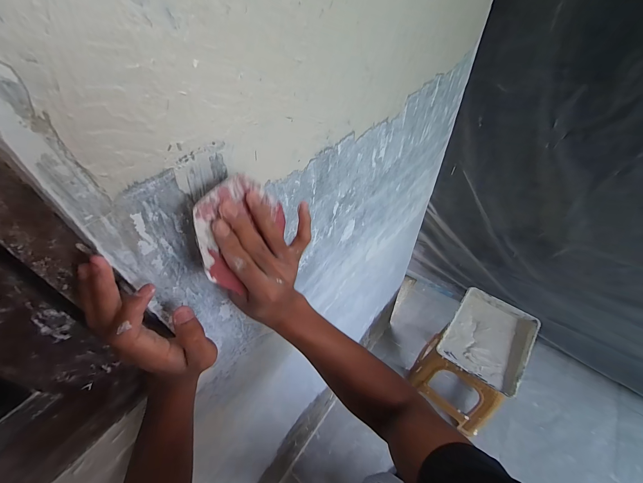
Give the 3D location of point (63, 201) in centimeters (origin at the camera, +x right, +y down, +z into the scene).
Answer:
(-16.7, -2.6, 17.6)

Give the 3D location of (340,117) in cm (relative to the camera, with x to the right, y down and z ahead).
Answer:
(2.6, -16.9, 37.1)

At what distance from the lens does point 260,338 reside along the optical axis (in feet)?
1.515

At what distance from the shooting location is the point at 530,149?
0.871m

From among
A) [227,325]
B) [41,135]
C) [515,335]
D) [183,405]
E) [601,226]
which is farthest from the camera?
[515,335]

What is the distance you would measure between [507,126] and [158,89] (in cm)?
100.2

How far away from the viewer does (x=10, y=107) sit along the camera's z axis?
0.142 meters

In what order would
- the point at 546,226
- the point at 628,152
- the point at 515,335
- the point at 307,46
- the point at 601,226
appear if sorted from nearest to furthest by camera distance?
the point at 307,46 < the point at 628,152 < the point at 601,226 < the point at 546,226 < the point at 515,335

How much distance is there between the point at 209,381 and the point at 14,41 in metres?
0.396

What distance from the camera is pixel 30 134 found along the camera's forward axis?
0.498 feet

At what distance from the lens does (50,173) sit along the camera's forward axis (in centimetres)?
16.6

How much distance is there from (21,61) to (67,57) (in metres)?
0.020

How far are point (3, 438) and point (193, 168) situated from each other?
0.294 metres

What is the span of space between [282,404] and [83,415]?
20.77 inches

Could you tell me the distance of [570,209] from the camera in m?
0.890

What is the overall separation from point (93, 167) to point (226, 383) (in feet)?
1.243

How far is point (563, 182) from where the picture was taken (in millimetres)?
862

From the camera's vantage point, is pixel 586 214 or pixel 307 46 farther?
pixel 586 214

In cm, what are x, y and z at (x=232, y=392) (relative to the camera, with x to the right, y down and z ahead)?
(-15.5, 26.2, 47.5)

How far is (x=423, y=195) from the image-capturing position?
0.893 meters

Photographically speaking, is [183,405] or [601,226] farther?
[601,226]

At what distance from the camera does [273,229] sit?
271 mm
